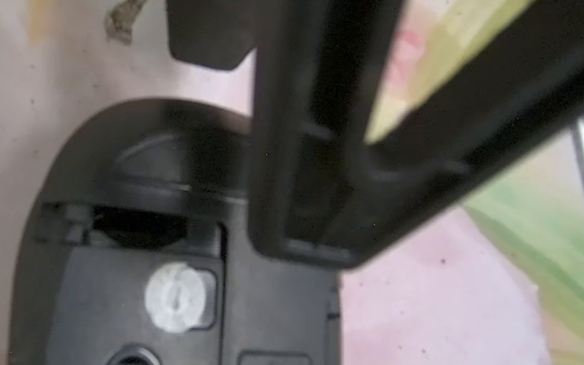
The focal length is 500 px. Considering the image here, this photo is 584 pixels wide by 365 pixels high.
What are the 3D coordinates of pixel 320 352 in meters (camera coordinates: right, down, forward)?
(0.004, 0.028, 0.088)

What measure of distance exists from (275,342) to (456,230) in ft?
0.27

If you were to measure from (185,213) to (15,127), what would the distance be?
51mm

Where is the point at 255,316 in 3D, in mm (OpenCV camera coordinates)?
(-7, 21, 83)

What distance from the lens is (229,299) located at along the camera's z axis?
0.265ft

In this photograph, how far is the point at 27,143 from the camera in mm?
101

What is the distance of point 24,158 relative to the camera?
0.10 m

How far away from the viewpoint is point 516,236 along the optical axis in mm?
159

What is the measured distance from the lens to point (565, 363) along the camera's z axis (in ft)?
0.51

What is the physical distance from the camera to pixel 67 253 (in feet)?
0.23

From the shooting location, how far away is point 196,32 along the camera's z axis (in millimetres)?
101

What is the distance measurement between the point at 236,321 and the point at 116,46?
7.1cm

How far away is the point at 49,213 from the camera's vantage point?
73mm

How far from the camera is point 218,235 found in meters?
0.08

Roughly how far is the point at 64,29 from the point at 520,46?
0.10 metres

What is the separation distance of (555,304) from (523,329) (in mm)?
14

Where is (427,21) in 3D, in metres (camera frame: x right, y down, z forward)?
(0.036, -0.043, 0.162)
